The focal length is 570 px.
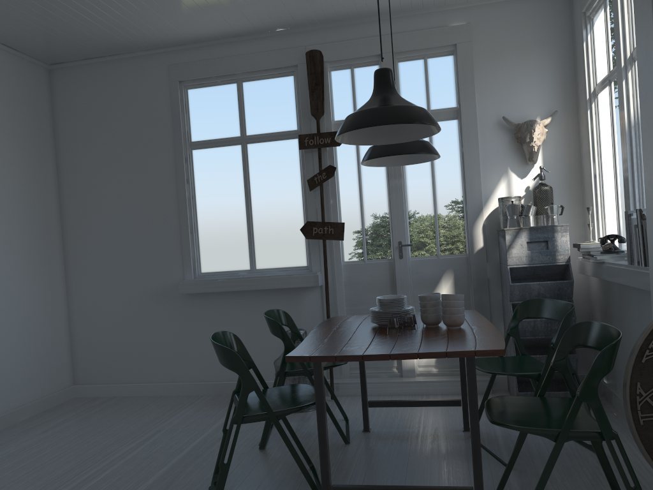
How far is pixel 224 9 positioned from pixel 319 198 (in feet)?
6.35

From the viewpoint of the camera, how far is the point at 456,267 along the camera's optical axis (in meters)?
5.49

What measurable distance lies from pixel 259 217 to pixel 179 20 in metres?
2.02

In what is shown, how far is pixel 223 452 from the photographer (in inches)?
122

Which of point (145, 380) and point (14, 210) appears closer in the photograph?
point (14, 210)

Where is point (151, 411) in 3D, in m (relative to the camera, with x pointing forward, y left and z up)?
(5.48, 1.70, -1.51)

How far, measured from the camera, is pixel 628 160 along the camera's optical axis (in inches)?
155

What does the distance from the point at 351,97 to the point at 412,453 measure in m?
3.44

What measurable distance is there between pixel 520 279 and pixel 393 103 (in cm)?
237

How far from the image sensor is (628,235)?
3626 mm

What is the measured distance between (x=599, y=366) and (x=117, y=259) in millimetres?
5066

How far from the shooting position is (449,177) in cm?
549

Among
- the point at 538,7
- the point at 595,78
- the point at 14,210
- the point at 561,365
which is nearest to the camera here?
the point at 561,365

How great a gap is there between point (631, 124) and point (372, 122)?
1981mm

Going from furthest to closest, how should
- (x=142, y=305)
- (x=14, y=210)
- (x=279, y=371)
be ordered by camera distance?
(x=142, y=305) → (x=14, y=210) → (x=279, y=371)

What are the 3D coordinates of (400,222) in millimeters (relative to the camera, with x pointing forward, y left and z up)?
(5517, -725, 321)

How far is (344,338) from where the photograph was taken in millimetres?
3403

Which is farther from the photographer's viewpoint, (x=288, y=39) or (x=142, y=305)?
(x=142, y=305)

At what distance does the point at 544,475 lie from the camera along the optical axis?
255 cm

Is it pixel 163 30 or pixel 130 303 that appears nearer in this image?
pixel 163 30

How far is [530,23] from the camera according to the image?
5246mm

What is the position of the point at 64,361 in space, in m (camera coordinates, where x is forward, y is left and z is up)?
(6.16, 2.86, -1.16)

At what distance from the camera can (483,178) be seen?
5.37m
